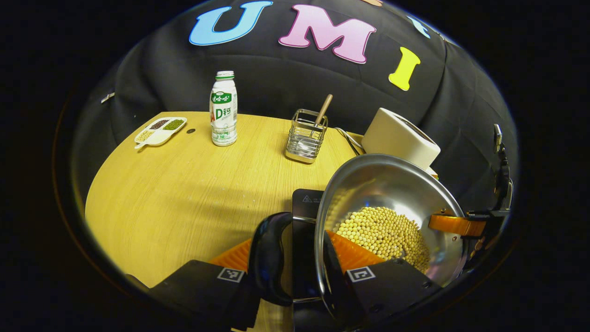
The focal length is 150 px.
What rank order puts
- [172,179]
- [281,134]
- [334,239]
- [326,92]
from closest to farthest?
1. [334,239]
2. [172,179]
3. [281,134]
4. [326,92]

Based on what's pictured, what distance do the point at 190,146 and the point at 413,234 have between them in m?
0.523

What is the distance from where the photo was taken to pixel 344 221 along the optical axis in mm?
186

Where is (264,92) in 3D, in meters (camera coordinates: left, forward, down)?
(0.121, 0.515, -0.331)

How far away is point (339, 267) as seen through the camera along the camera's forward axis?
70mm

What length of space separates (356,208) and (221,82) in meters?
0.358

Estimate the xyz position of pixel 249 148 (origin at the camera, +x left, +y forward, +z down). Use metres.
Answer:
(0.109, 0.347, -0.048)

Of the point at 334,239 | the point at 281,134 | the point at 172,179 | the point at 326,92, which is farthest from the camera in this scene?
the point at 326,92

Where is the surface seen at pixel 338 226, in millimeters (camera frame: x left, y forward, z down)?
(-58, 177, 91)

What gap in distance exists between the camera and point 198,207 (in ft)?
0.657

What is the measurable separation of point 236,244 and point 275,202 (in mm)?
103

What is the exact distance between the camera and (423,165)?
0.258 m

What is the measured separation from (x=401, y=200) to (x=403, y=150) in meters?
0.131

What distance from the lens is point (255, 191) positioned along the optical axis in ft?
0.832

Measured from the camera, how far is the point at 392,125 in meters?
0.300

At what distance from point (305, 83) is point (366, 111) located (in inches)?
12.34

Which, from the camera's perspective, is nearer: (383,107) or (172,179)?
(172,179)

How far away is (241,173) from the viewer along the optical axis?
0.916 ft

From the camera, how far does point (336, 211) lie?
179 millimetres

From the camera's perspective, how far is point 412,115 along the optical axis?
0.593 metres

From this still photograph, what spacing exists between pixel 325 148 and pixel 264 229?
344 mm

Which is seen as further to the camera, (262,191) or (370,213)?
(262,191)
